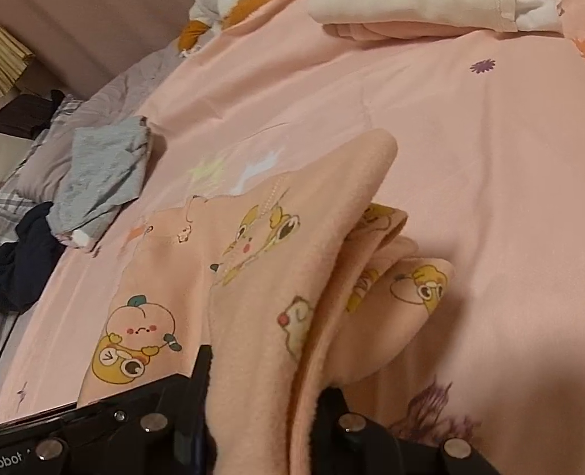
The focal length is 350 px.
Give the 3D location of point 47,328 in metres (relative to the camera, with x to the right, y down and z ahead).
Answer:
(-0.397, 0.142, 0.459)

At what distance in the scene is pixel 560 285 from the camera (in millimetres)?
132

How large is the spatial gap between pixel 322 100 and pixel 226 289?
0.306 meters

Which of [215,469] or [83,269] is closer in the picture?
[215,469]

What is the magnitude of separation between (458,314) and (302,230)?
10.5cm

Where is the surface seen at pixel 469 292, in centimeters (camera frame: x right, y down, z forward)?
(8.9, 2.5, 16.0)

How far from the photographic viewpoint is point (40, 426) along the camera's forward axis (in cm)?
8.7

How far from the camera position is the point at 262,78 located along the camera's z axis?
45.7 centimetres

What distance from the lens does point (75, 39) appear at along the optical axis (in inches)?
42.35

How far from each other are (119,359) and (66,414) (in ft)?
0.187

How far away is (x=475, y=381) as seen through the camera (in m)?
0.132

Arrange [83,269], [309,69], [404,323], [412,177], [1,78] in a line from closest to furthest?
1. [404,323]
2. [412,177]
3. [309,69]
4. [83,269]
5. [1,78]

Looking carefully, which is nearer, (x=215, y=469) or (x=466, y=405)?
(x=215, y=469)

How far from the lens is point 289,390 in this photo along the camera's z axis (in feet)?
0.250

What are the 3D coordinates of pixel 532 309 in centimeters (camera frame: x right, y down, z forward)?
(11.4, 3.0, 13.5)

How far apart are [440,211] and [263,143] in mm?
230

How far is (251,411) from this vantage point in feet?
0.238

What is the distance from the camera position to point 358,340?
10.7cm

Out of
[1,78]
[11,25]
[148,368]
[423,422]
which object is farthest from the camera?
[1,78]

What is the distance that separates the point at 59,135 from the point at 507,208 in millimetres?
1047

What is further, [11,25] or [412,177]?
[11,25]

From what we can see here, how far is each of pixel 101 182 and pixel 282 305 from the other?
0.581 metres

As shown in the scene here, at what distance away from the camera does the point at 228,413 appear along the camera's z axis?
7.5 centimetres
